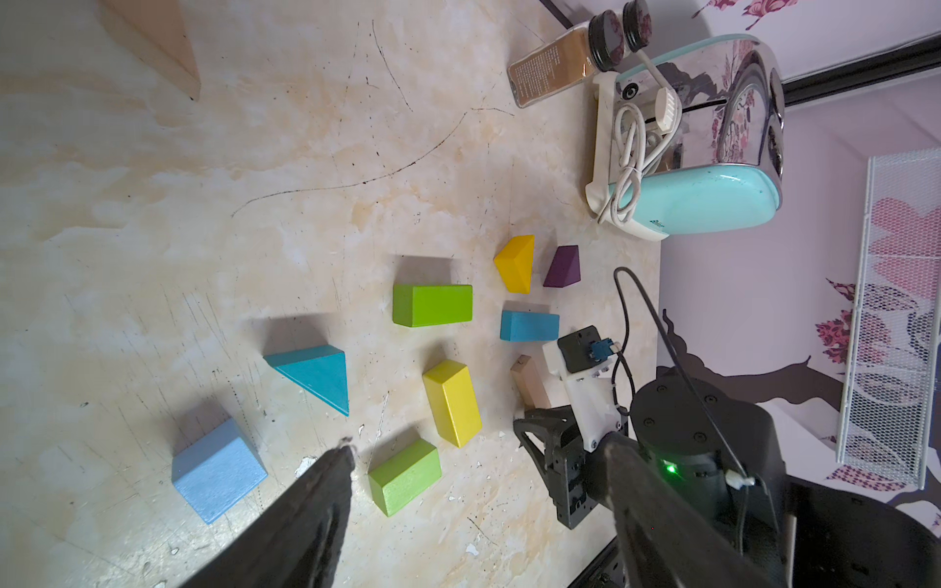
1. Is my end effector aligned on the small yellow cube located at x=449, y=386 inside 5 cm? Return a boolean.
False
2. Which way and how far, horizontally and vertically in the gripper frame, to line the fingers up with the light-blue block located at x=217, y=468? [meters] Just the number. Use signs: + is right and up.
(-0.129, -0.065)
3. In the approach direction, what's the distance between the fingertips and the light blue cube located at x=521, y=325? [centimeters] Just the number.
23.2
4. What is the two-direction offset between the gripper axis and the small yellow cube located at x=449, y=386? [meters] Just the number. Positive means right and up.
(-0.020, -0.104)
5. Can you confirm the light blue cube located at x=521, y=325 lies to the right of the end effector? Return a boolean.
True
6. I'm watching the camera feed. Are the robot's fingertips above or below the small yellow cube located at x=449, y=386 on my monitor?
Below
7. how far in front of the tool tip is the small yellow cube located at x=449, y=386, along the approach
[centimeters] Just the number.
14.0
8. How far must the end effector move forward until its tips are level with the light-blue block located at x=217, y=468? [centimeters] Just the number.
4.6
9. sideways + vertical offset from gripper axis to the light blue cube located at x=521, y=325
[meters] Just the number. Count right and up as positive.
(0.052, -0.110)
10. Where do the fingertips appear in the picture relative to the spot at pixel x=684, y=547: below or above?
Above
